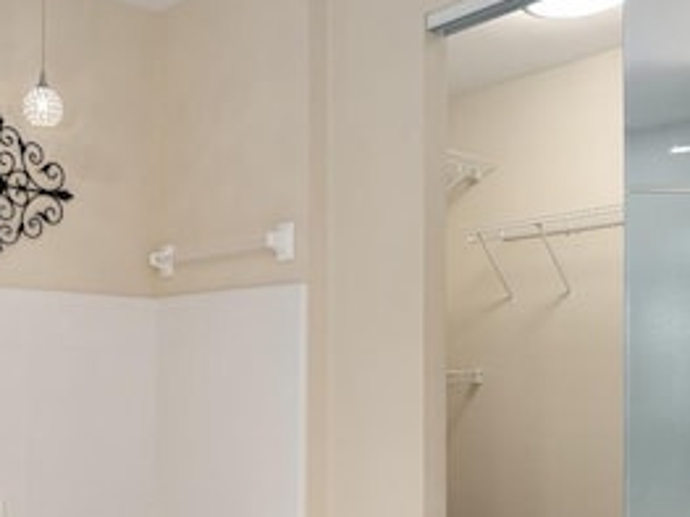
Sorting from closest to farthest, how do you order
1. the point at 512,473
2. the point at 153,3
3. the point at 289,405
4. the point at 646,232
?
the point at 646,232 → the point at 289,405 → the point at 153,3 → the point at 512,473

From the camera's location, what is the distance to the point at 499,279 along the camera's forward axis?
4029mm

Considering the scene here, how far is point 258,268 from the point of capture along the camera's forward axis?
268 centimetres

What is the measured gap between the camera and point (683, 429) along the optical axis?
6.53 feet

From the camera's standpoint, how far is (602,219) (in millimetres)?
3745

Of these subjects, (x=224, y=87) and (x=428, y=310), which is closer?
(x=428, y=310)

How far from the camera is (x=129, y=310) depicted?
2.92m

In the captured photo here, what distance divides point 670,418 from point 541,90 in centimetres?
229

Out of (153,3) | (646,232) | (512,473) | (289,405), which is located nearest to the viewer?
(646,232)

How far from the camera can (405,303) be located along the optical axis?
2404 millimetres

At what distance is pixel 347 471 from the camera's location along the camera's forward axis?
8.14ft

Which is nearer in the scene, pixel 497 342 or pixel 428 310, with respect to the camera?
pixel 428 310

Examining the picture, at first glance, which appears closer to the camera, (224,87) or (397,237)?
(397,237)

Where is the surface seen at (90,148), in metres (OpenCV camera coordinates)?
(-0.95, -0.41, 2.87)

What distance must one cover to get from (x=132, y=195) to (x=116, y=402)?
809 millimetres

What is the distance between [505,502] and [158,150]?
90.2 inches

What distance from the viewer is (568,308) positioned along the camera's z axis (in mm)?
3811

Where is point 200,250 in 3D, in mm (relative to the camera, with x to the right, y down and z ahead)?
(-525, -28, 2809)

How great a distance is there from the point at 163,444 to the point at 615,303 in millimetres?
2018

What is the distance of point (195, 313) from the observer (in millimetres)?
2845

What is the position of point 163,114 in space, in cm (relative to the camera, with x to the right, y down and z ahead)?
(-72, -56, 310)

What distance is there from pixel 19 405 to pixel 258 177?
1140 millimetres

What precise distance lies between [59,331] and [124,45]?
3.75 ft
